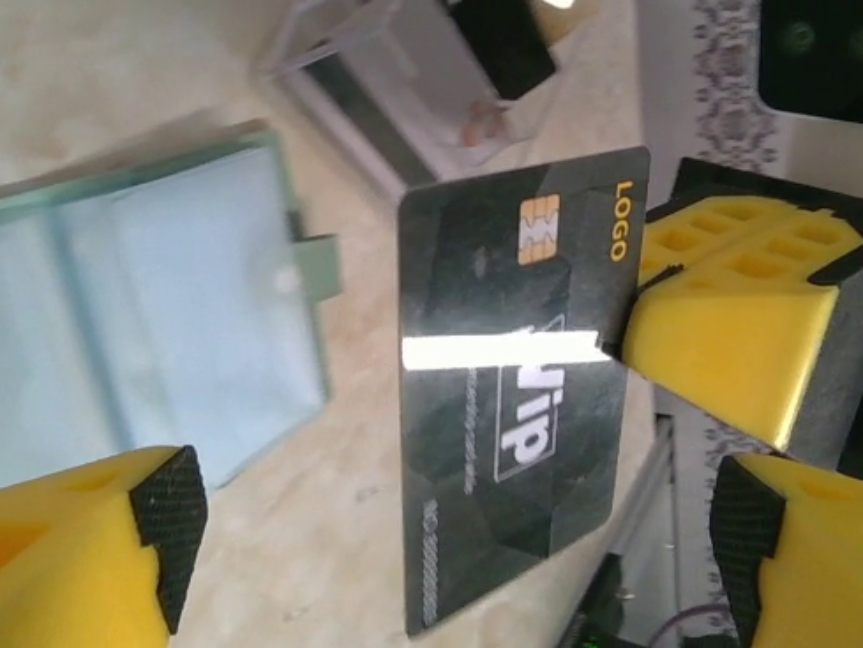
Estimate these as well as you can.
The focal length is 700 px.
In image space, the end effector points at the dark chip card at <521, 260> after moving up.
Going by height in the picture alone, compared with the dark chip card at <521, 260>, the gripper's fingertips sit lower.
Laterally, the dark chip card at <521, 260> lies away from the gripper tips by 10 mm right.
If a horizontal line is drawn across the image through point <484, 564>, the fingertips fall above it.
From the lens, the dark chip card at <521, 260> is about 114 mm away.
